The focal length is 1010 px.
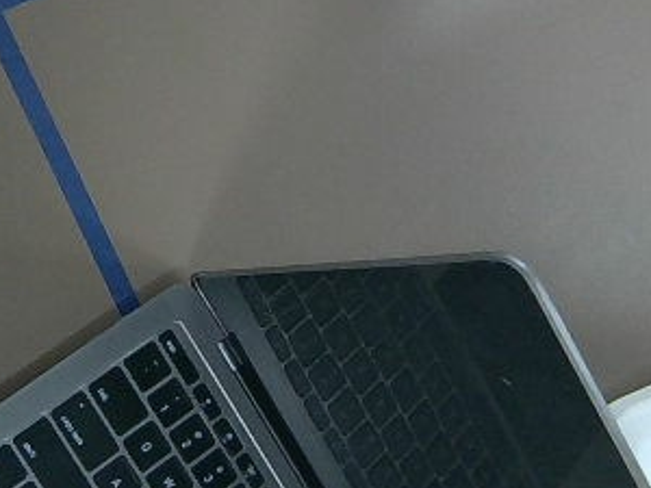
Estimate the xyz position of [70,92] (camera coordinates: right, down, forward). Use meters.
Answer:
(-0.112, -0.067, 0.432)

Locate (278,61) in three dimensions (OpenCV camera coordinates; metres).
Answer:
(-0.022, -0.086, 0.472)

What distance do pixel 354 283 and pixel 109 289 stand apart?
0.460ft

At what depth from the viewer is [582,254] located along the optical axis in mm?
542

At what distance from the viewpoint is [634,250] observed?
555 millimetres

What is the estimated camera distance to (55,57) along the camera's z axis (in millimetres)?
429

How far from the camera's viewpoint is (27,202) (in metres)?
0.426

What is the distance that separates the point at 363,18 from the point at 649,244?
20.0 centimetres

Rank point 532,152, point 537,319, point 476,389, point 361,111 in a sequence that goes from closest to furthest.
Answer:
point 537,319 → point 476,389 → point 361,111 → point 532,152

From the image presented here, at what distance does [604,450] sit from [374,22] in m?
0.262

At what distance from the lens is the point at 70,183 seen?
1.421ft

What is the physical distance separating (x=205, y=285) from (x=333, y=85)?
0.380 ft

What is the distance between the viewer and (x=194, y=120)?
0.456 meters

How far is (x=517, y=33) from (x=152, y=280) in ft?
0.749

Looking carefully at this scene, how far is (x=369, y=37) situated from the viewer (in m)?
0.491

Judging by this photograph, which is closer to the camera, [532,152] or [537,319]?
[537,319]

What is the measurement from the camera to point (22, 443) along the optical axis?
0.419 m

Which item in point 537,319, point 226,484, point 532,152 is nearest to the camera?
point 537,319

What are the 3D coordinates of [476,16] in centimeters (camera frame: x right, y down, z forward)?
(7.6, -11.6, 51.5)

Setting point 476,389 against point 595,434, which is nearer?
point 595,434

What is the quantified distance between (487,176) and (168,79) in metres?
0.172

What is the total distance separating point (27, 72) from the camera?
424 millimetres

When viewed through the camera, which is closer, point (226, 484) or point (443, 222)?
point (226, 484)
